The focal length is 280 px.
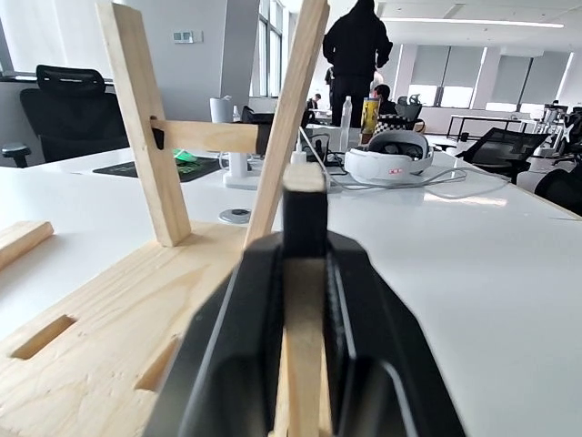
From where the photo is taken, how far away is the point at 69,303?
0.201m

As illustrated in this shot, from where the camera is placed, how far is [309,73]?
0.663 ft

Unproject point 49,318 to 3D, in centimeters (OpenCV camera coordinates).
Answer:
(-17.0, 6.0, 18.9)

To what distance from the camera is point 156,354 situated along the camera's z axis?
16.7 centimetres

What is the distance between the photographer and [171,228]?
0.271m

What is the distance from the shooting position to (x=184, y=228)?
288 mm

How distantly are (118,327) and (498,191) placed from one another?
0.625 meters

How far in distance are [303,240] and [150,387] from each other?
0.138m

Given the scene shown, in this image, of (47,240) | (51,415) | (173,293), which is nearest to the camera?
(51,415)

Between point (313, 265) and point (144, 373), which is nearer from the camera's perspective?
point (313, 265)

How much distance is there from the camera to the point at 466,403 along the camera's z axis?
15.0 centimetres

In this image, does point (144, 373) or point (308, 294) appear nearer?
point (308, 294)

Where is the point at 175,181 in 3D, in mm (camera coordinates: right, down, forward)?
(-119, -48, 271)

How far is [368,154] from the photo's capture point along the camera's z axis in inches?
22.56

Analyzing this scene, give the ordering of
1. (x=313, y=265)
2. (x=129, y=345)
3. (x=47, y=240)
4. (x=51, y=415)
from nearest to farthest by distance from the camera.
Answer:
(x=313, y=265), (x=51, y=415), (x=129, y=345), (x=47, y=240)

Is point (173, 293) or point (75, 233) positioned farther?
point (75, 233)

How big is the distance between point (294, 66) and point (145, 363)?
219 millimetres

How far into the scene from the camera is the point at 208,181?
21.02 inches

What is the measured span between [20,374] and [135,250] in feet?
0.441

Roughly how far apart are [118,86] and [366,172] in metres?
0.460

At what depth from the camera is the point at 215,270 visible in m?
0.247

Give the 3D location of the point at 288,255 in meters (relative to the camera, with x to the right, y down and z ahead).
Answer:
(-0.002, 0.007, 0.079)

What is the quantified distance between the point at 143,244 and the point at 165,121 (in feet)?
0.417
